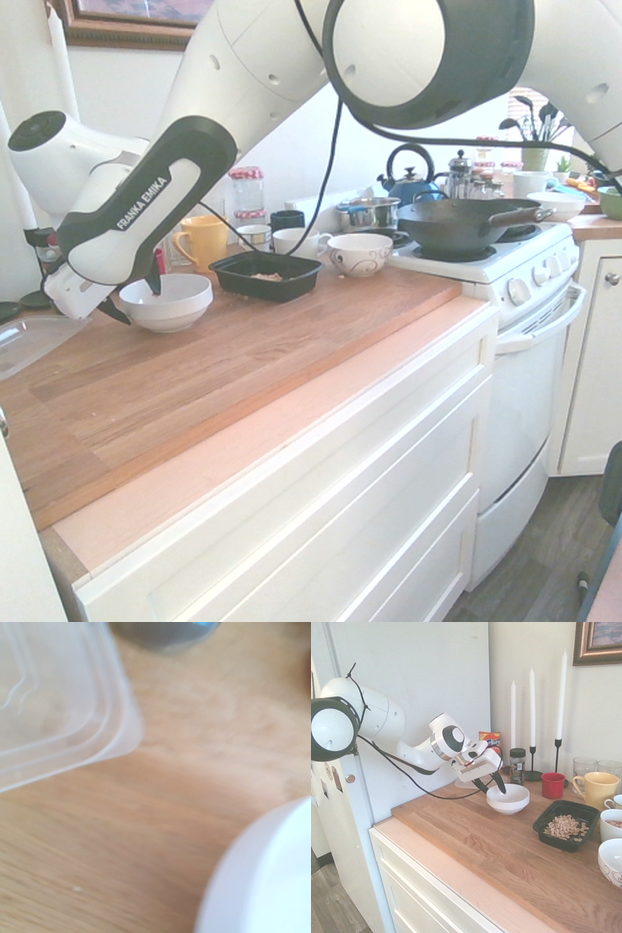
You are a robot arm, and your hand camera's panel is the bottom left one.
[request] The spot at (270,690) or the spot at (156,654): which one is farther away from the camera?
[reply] the spot at (270,690)
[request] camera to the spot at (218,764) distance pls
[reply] 204 mm
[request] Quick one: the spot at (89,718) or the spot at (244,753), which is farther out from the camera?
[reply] the spot at (244,753)
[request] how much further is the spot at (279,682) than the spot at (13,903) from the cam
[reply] 104 mm
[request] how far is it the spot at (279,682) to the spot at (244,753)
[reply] 65 mm
